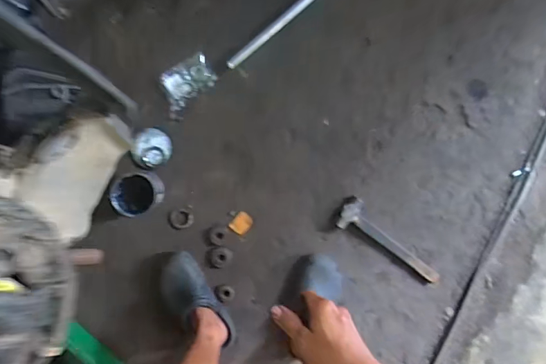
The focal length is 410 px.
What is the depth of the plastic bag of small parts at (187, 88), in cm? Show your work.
Edge pixels: (168, 108), (217, 76)
Physical span parallel to the image plane ≈ 14.3 cm
Apparent span = √((217 - 168)² + (108 - 76)²) = 59 px
Depth = focal length × physical span / apparent span = 410 × 14.3 / 59 = 99.4 cm
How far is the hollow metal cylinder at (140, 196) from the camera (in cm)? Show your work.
Edge pixels: (108, 193), (164, 193)
Physical span parallel to the image plane ≈ 13.5 cm
Apparent span = 164 - 108 = 56 px
Depth = focal length × physical span / apparent span = 410 × 13.5 / 56 = 98.8 cm
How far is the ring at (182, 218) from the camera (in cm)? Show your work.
Edge pixels: (167, 218), (194, 218)
Physical span parallel to the image plane ≈ 6.6 cm
Apparent span = 194 - 167 = 27 px
Depth = focal length × physical span / apparent span = 410 × 6.6 / 27 = 100.2 cm
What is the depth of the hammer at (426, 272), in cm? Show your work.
Edge pixels: (336, 215), (439, 277)
Physical span parallel to the image plane ≈ 30.1 cm
Apparent span = √((439 - 336)² + (277 - 215)²) = 120 px
Depth = focal length × physical span / apparent span = 410 × 30.1 / 120 = 102.8 cm
